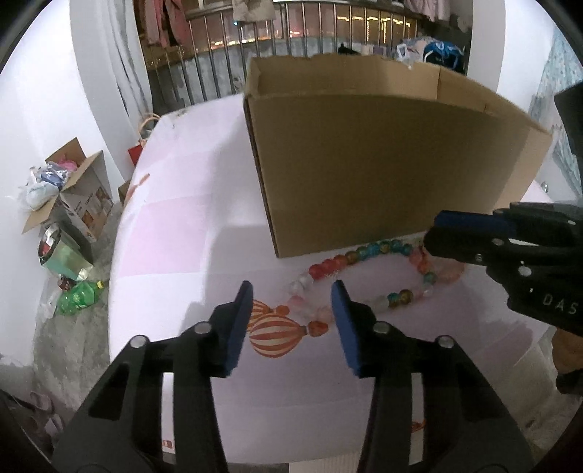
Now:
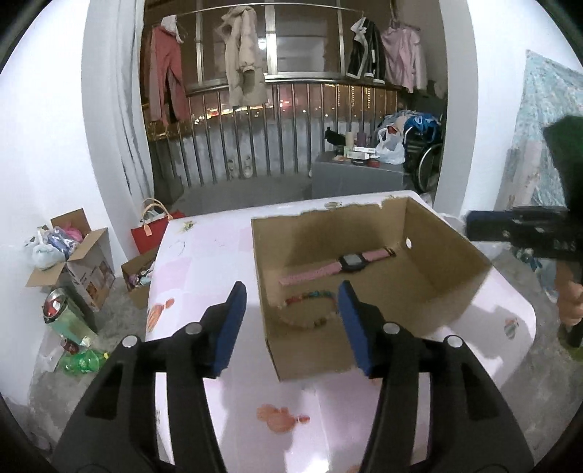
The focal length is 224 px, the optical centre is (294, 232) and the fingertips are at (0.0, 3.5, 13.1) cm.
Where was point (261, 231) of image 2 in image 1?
[263, 69]
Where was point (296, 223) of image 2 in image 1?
[308, 69]
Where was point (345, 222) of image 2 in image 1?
[368, 74]
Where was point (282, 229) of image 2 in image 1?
[290, 72]
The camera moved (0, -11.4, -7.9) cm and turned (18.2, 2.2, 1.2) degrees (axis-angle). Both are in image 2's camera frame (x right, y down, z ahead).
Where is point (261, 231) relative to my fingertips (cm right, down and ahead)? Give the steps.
Same point in image 1: (263, 69)
Lens distortion: too large to triangulate
Estimated depth ≈ 35.0 cm
Right of the camera = (x - centre x) * depth / focal length = (261 - 294) * 35.0 / 224 = -5.2 cm
Down from the camera = (y - centre y) * depth / focal length = (231 - 232) * 35.0 / 224 = -0.2 cm
Offset = (right, down, depth) - fingertips = (-5.2, -0.2, 35.0) - (0.0, 3.5, 13.1) = (-5.2, -3.7, 21.9) cm
If I closed now, would that point be between the fingertips? no
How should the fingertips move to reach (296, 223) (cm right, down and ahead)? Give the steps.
Same point in image 1: (308, 69)
Lens distortion: too large to triangulate
Estimated depth ≈ 35.7 cm
Right of the camera ≈ 0.4 cm
Down from the camera ≈ -1.3 cm
Offset = (right, down, depth) - fingertips = (0.4, -1.3, 35.7) - (0.0, 3.5, 13.1) = (0.4, -4.8, 22.6) cm
If I closed now, would that point be between the fingertips? no
